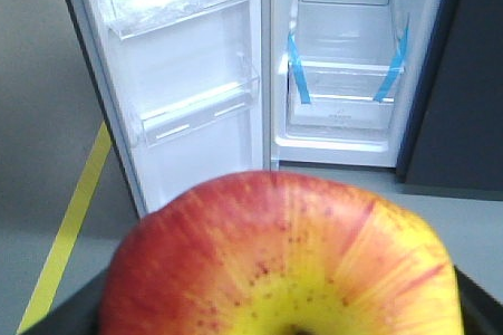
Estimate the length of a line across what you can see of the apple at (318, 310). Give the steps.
Actual size ≈ 6.0 cm
Edges: (100, 310), (460, 310)
Apparent size = 460 - 100 = 360 px
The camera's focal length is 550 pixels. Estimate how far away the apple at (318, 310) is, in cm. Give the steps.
Distance from the camera = focal length * actual size / apparent size = 550 * 6.0 / 360 = 9.2 cm
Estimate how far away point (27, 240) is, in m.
1.45
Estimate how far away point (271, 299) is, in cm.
9.0
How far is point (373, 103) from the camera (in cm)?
147.6
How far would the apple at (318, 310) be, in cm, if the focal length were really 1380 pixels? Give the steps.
Distance from the camera = focal length * actual size / apparent size = 1380 * 6.0 / 360 = 23.0 cm
